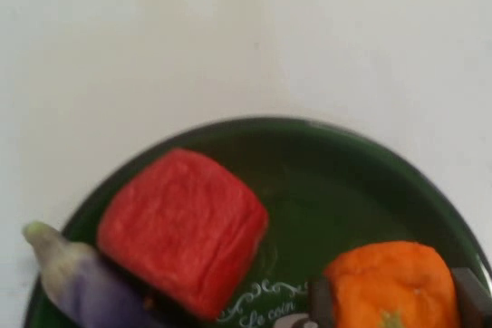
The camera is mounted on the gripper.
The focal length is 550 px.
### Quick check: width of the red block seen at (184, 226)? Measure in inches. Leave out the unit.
2.6

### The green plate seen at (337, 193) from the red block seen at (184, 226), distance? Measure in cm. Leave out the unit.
9.0

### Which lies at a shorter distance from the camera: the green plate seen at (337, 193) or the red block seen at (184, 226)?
red block

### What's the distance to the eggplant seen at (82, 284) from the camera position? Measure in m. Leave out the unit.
0.244

